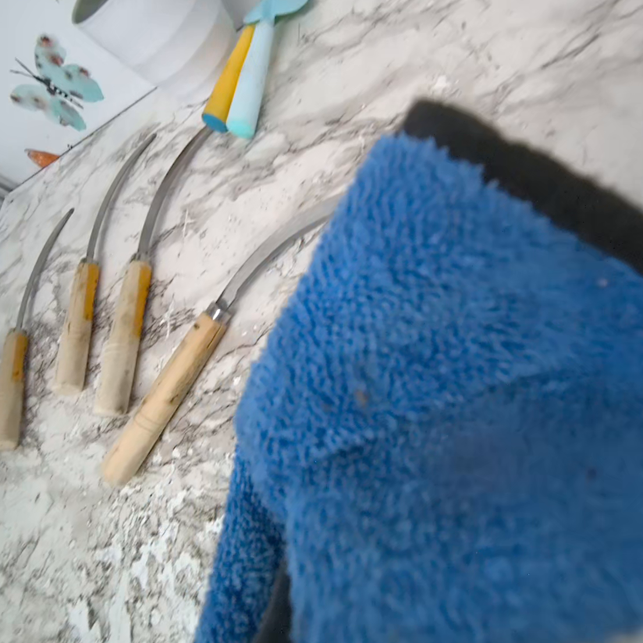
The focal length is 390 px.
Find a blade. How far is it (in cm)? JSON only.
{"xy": [315, 213], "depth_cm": 27.4}
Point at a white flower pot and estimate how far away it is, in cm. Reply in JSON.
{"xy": [159, 22], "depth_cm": 33.7}
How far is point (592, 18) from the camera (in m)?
0.22
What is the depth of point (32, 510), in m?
0.34
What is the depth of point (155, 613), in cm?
23.6
